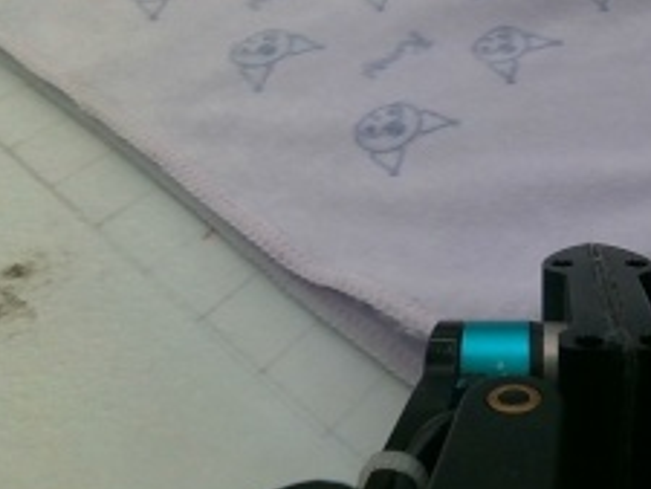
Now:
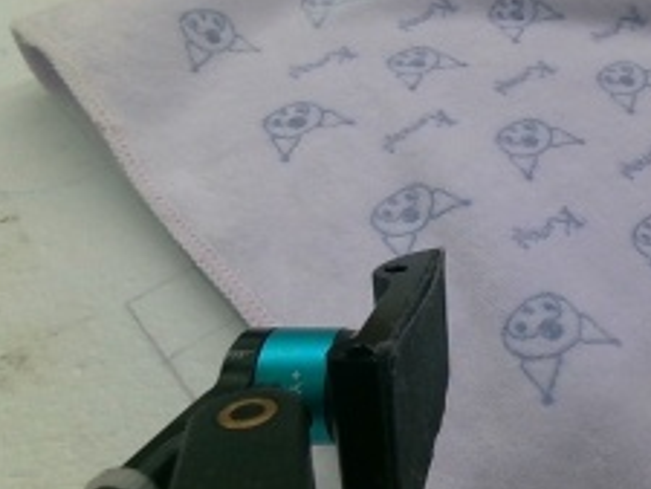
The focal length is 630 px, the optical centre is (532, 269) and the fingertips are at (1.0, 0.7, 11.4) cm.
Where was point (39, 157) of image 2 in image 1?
out of view
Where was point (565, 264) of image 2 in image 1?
[411, 76]
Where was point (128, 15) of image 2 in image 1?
out of view
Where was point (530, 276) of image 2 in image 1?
[380, 89]
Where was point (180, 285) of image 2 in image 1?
[19, 97]
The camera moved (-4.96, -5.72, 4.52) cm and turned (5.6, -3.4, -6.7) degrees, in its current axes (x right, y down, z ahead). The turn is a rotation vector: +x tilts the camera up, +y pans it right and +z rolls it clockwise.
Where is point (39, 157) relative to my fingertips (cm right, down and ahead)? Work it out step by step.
In image 1: out of view, so can't triangulate
Depth by eye: about 20.2 cm
Right of the camera: about -16.0 cm
Down from the camera: about -3.6 cm
Offset = (right, down, depth) - fingertips = (-16.0, -3.6, 20.2) - (1.0, 0.7, 11.4) = (-17.0, -4.3, 8.8) cm
Is that point where the fingertips would close? no
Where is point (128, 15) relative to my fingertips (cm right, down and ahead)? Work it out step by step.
In image 1: out of view, so can't triangulate
Depth by eye: about 23.0 cm
Right of the camera: about -14.9 cm
Down from the camera: about -9.4 cm
Offset = (right, down, depth) - fingertips = (-14.9, -9.4, 23.0) - (1.0, 0.7, 11.4) = (-15.9, -10.1, 11.6) cm
Is that point where the fingertips would close? no
